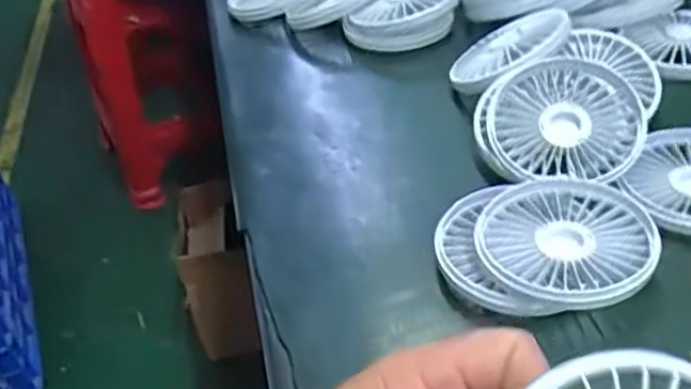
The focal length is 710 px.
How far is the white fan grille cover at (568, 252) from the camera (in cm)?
36.2
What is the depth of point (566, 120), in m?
0.42
